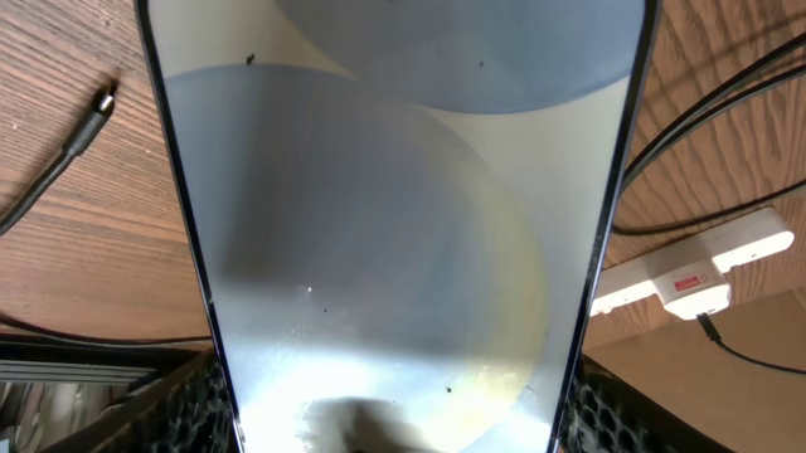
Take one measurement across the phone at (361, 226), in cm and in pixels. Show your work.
True size ≈ 7.2 cm
Edge pixels: (187, 226), (608, 226)
Size in the image = 608 - 187 = 421 px
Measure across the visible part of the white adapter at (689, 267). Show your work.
True size ≈ 6.1 cm
Edge pixels: (679, 242), (706, 311)
Size in the image = √((706 - 679)² + (311 - 242)²) = 74 px
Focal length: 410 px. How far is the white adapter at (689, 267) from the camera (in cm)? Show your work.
Distance from the camera = focal length × true size / size in the image = 410 × 6.1 / 74 = 33.8 cm
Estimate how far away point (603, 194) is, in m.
0.07
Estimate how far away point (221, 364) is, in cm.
8.5
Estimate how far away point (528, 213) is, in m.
0.07
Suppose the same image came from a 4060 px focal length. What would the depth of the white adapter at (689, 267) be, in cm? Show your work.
Distance from the camera = focal length × true size / size in the image = 4060 × 6.1 / 74 = 334.7 cm
